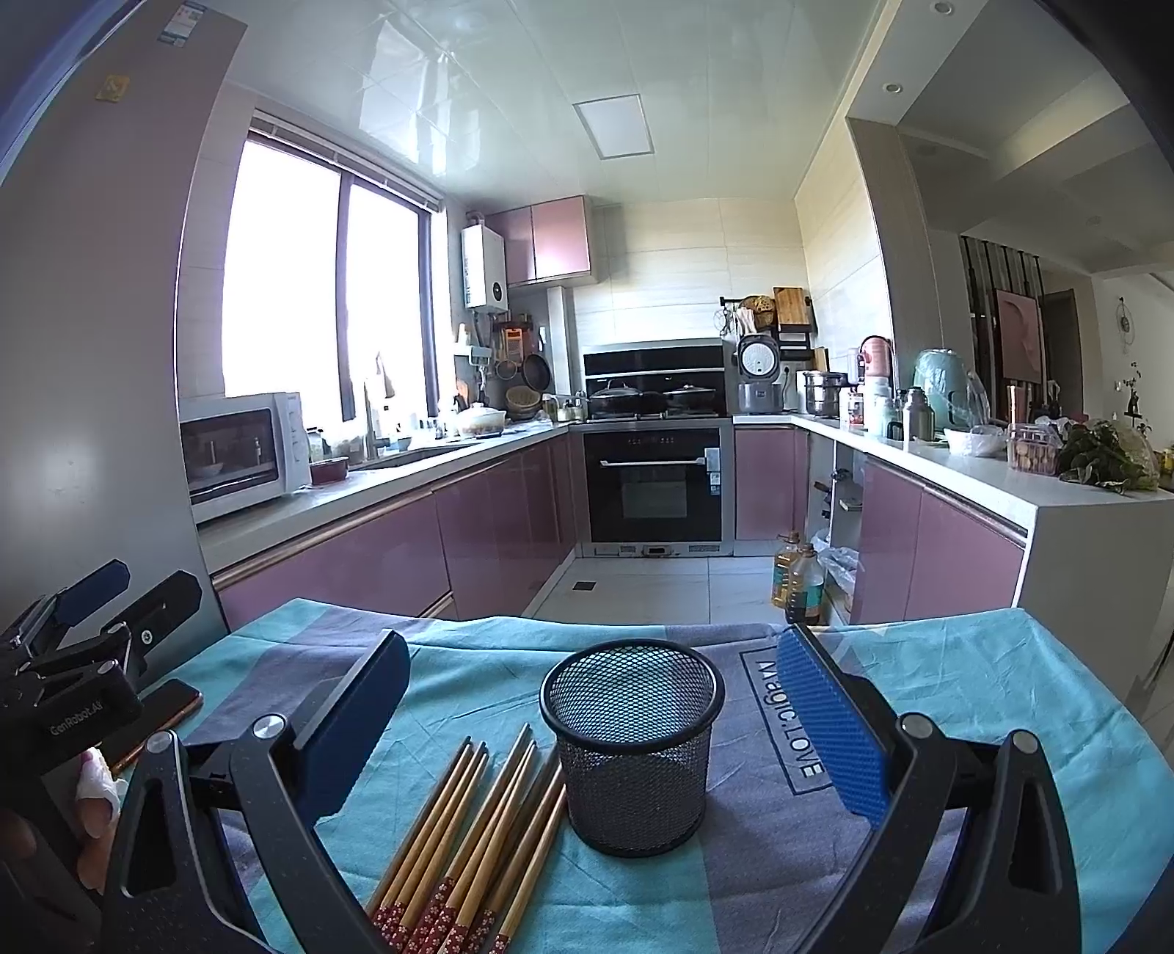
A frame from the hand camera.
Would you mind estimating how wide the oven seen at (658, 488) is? About 0.84 m.
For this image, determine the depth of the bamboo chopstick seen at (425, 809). The depth is 0.22 m.
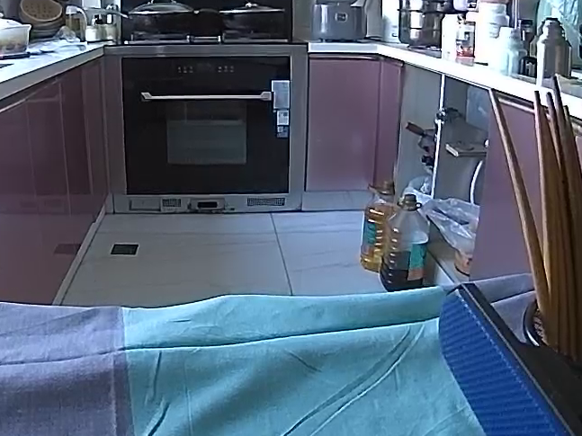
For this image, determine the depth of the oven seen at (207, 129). The depth is 2.52 m.
